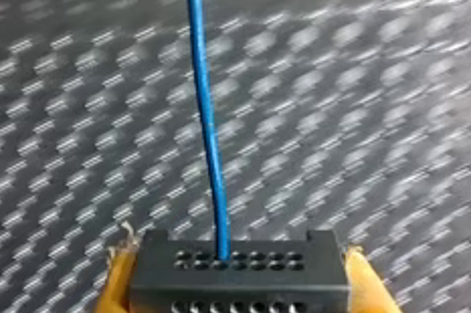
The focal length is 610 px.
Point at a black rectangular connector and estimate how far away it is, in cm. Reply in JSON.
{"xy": [275, 289], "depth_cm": 11.2}
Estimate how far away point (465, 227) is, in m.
0.306
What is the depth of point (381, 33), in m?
0.272
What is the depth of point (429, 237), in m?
0.309
